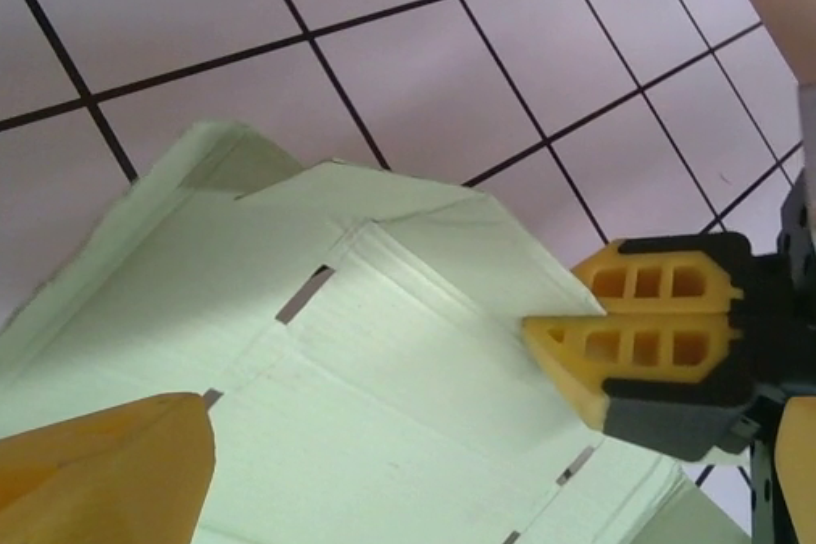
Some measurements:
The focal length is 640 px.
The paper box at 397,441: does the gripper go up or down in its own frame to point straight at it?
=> Down.
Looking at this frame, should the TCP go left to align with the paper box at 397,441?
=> Yes.
